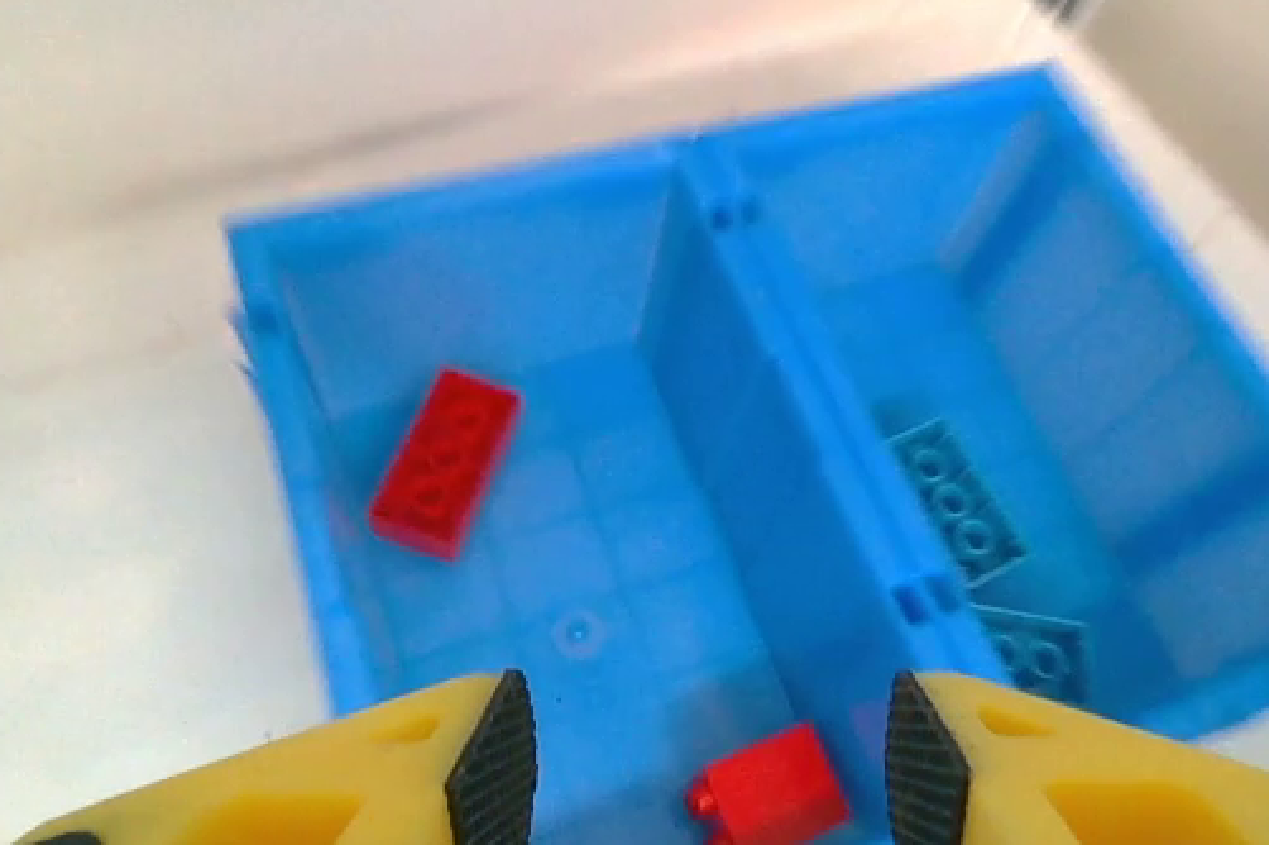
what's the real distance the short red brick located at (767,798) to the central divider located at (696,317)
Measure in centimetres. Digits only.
15.7
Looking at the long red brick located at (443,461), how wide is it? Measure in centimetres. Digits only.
3.4
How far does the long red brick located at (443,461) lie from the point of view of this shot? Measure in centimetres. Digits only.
35.9
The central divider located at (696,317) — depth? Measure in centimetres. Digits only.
34.8
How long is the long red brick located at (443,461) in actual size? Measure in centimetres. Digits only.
6.7
